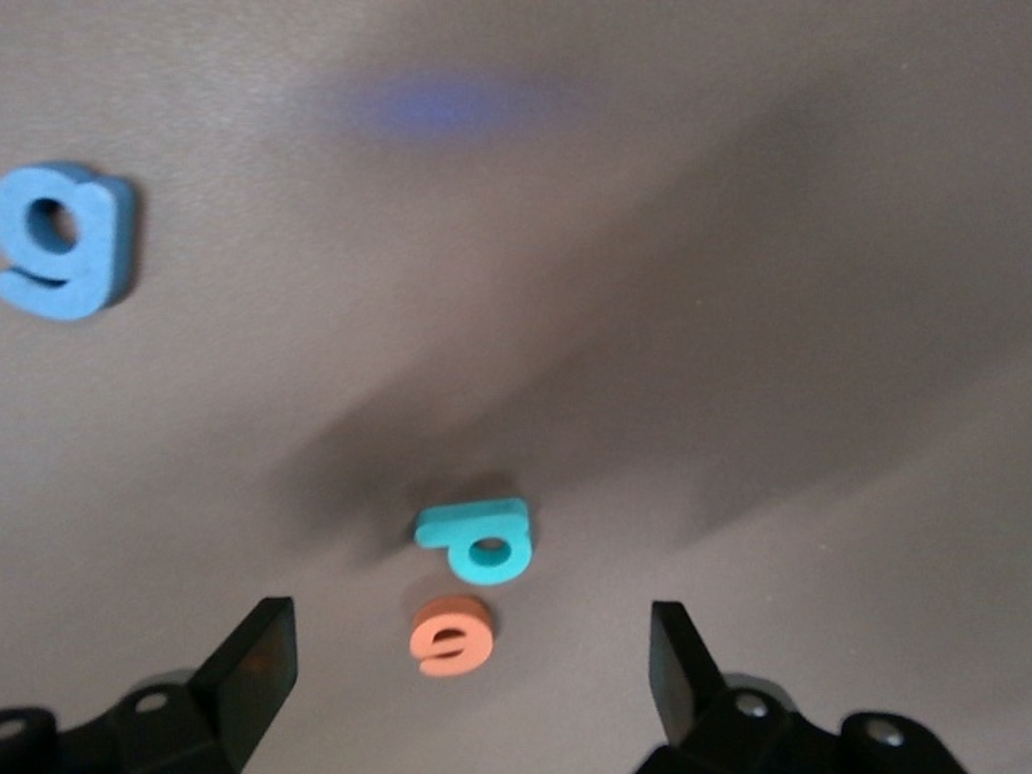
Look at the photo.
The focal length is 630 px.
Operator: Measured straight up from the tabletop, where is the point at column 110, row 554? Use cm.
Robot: about 0.0 centimeters
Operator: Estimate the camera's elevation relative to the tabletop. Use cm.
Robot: about 14.9 centimeters
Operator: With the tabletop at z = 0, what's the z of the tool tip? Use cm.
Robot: about 2.5 centimeters
